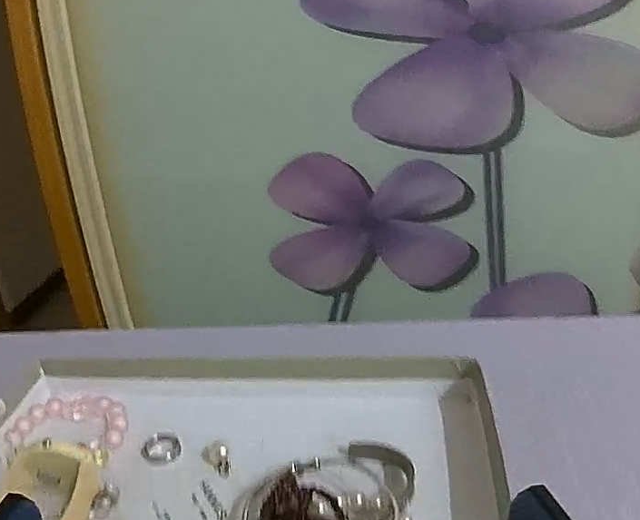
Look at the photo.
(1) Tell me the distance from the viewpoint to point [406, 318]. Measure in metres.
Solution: Maybe 0.789 metres.
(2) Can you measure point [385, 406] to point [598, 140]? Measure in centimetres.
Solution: Looks like 53.4 centimetres.
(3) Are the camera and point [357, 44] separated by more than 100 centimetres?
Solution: no
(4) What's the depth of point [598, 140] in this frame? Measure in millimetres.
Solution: Its depth is about 662 millimetres.
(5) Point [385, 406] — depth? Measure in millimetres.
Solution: It's about 322 millimetres away.
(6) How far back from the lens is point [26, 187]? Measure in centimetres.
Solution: Its depth is about 216.1 centimetres.
